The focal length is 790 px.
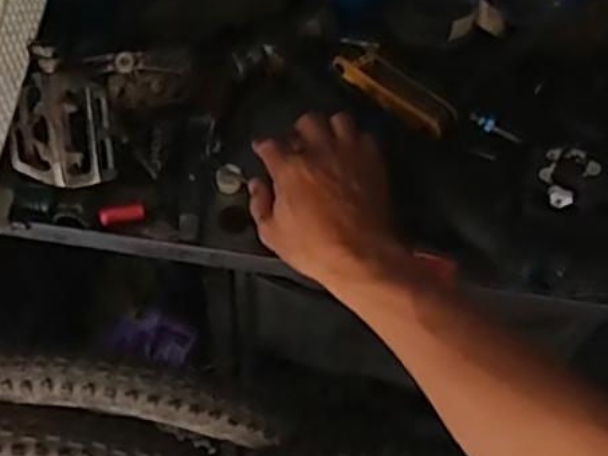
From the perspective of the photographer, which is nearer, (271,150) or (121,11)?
(271,150)

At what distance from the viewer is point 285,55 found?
75.2 cm

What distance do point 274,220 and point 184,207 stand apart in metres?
0.12

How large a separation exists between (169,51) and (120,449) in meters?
0.41

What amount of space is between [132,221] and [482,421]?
35.2cm

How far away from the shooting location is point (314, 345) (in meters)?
0.84

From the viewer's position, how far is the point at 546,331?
0.73 metres

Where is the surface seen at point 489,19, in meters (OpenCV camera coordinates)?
(0.180, -0.202, 0.800)

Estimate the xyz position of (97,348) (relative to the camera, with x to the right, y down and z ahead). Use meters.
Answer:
(-0.346, 0.201, 1.300)

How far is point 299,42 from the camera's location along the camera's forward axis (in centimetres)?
76.4

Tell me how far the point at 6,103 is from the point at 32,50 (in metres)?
0.05

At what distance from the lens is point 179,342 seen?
118.5 cm

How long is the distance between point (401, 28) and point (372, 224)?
301 mm

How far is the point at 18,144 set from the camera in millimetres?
679

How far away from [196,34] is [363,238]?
29.3cm

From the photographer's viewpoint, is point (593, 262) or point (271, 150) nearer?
point (271, 150)

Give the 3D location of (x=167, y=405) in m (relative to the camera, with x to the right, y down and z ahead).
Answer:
(-0.141, 0.183, 0.797)

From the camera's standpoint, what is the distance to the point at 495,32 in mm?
804

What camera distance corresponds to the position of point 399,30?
0.79 m

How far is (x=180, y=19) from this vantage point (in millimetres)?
736
